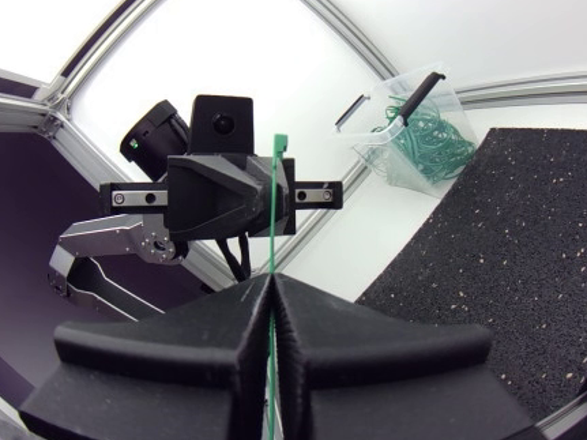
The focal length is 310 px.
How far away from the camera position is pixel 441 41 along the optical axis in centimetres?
54.5

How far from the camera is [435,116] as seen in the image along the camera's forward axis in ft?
1.549

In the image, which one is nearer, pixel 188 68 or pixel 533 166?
pixel 533 166

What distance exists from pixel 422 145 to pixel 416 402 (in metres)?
0.509

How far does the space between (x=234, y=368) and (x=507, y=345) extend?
12.61 inches

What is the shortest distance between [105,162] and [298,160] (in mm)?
515

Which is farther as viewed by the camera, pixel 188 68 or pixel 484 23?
pixel 188 68

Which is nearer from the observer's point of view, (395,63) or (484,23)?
(484,23)

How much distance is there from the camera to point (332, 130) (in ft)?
2.684

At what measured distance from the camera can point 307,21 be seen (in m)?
0.730

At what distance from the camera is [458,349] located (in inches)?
1.61

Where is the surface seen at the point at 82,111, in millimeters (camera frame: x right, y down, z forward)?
(-578, -292, 668)

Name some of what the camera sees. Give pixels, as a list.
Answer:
- transparent bin [411,140]

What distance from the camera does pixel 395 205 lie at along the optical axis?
620mm

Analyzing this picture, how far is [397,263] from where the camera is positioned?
0.474m

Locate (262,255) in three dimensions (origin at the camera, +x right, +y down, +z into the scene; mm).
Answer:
(-86, 99, 853)

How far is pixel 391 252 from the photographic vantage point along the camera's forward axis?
0.529 metres

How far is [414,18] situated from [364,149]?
0.336 m
